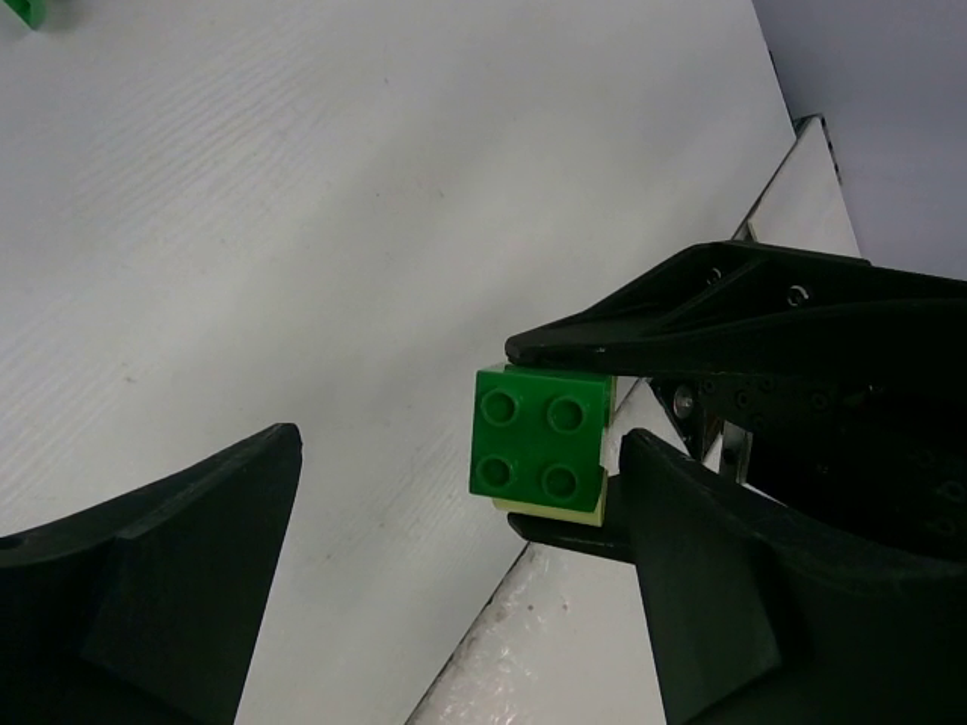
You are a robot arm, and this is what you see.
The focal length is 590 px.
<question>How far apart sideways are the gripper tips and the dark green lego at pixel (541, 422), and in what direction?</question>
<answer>With respect to the gripper tips, the lateral displacement of the dark green lego at pixel (541, 422) is 21 mm to the right.</answer>
